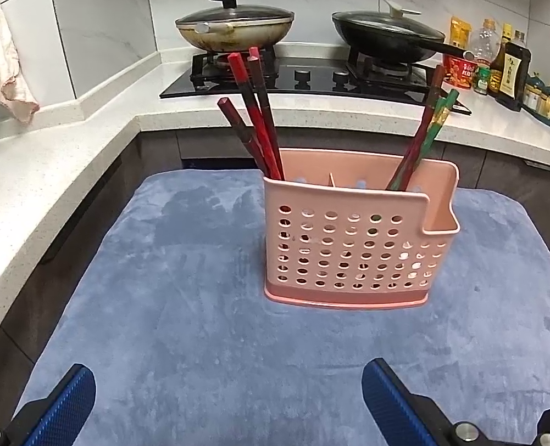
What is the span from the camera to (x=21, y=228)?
34.8cm

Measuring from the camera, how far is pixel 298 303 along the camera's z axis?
0.342 m

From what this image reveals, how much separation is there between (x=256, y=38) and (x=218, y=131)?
0.288 meters

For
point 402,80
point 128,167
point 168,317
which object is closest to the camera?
point 168,317

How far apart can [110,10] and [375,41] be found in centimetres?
69.6

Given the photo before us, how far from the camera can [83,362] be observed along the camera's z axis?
0.276 meters

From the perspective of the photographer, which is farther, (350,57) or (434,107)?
(350,57)

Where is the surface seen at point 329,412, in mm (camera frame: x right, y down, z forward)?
(51, 158, 252)

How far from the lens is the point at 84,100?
2.084ft

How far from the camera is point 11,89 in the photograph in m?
0.529

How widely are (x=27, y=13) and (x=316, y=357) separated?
2.722 feet

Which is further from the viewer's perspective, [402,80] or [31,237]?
[402,80]

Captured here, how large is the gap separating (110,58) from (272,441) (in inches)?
36.29

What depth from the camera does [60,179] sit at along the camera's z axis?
44.4 cm

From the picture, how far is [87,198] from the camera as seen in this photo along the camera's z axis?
480 millimetres

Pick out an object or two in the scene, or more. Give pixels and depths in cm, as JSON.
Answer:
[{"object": "green chopstick", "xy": [432, 134], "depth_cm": 26.9}]

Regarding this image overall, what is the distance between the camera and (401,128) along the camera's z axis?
2.127ft

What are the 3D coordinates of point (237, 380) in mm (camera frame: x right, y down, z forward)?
(-31, 140, 275)
